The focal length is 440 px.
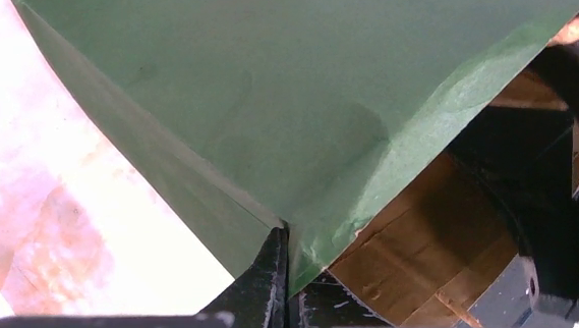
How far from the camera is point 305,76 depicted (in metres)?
0.138

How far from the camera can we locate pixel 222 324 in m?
0.033

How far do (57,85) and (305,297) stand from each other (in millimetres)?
292

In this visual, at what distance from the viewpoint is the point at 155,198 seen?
32.8 centimetres

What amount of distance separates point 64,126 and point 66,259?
93mm

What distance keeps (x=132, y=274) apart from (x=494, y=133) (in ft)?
0.836

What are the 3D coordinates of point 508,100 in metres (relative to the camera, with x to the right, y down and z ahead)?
(0.109, -0.032, 0.221)

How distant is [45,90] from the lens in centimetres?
30.9

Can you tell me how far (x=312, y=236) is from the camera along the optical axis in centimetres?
10.5

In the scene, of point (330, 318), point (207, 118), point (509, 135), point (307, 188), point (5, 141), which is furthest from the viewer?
point (5, 141)

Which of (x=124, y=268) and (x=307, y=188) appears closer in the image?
(x=307, y=188)

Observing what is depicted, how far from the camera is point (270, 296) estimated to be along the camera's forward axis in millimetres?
88

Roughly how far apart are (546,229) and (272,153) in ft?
0.416

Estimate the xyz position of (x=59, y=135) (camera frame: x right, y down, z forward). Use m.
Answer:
(-0.162, -0.020, 0.309)

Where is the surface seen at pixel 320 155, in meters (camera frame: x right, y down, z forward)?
(0.008, -0.002, 0.121)

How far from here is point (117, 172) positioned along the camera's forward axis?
1.052 feet

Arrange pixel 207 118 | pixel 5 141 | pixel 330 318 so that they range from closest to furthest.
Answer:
pixel 330 318
pixel 207 118
pixel 5 141

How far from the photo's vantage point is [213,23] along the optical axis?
0.167 m

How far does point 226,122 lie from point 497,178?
12.8 centimetres

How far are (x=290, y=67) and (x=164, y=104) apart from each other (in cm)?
4.6

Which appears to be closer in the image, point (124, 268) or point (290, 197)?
point (290, 197)

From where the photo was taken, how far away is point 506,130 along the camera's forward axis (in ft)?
0.687
